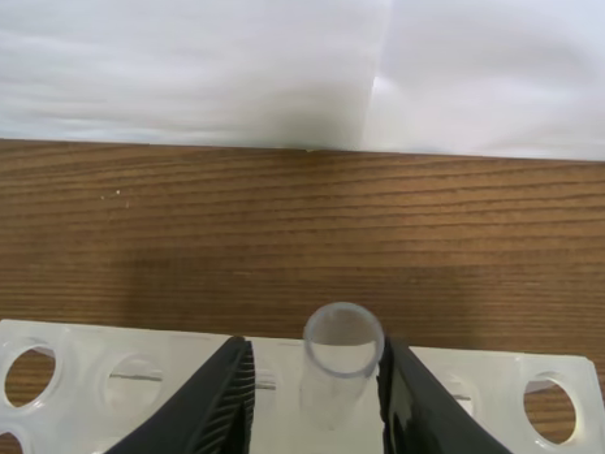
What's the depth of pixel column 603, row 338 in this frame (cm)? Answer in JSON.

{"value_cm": 22}

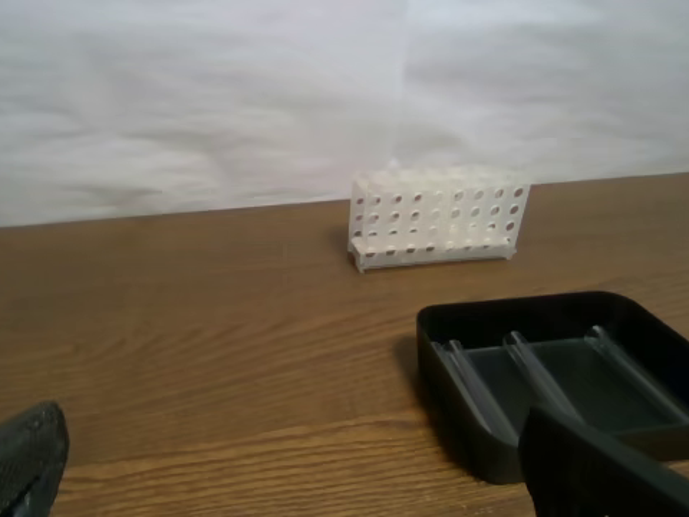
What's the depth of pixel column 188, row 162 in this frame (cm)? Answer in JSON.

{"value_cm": 58}

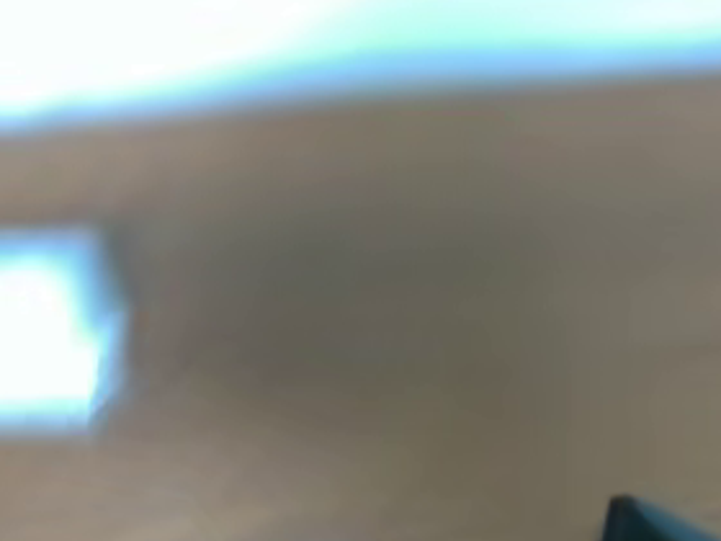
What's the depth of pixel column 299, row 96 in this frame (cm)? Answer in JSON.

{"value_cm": 52}

